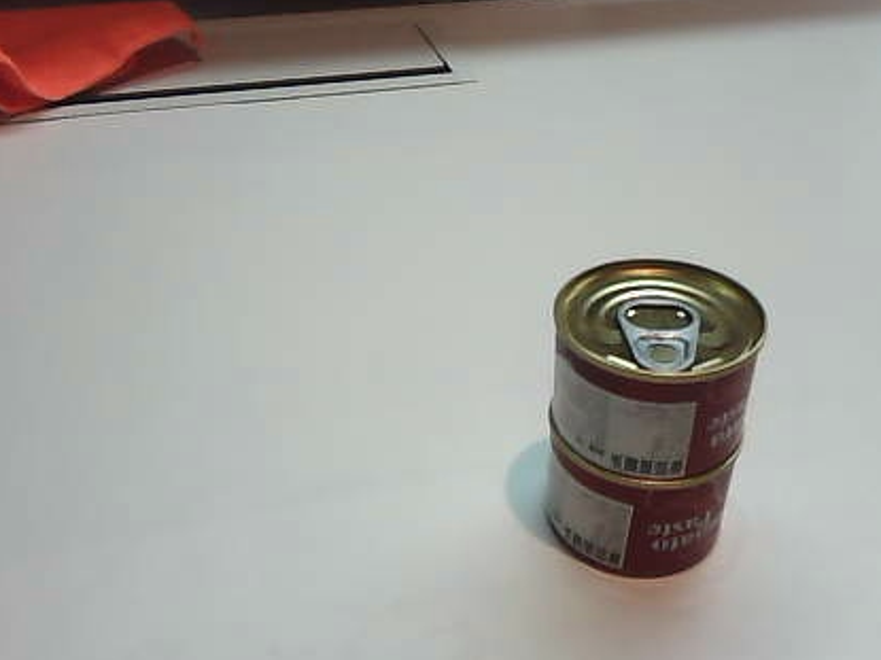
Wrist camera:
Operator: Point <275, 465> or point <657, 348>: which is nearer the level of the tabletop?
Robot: point <275, 465>
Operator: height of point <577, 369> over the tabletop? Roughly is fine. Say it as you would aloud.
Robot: seven centimetres
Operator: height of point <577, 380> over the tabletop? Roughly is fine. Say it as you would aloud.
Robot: six centimetres
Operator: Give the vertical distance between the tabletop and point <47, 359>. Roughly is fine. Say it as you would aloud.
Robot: zero centimetres
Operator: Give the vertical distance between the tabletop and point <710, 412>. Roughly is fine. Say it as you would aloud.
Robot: six centimetres
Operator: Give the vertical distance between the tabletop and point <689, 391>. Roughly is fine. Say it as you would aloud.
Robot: seven centimetres
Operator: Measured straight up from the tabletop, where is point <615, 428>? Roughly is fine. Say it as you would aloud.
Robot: five centimetres
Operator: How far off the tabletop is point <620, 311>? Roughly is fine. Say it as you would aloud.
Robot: eight centimetres
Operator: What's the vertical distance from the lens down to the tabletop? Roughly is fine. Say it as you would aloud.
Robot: twenty-one centimetres
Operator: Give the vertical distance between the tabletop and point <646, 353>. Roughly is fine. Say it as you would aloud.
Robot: eight centimetres
